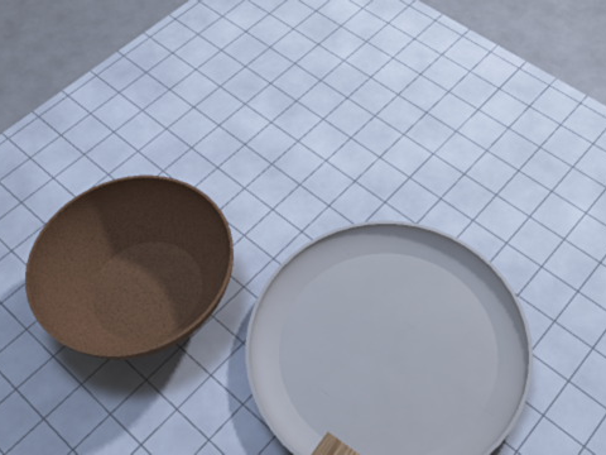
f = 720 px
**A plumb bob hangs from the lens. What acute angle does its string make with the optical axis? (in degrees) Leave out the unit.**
32

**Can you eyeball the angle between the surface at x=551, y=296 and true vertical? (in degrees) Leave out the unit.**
90

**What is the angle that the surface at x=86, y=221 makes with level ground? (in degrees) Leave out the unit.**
61

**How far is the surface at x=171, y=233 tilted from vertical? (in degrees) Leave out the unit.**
44

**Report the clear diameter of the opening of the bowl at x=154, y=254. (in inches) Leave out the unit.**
7.4

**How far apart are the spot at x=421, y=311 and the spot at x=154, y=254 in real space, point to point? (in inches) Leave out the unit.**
11.1

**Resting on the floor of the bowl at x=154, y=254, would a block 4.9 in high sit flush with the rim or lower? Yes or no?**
No.

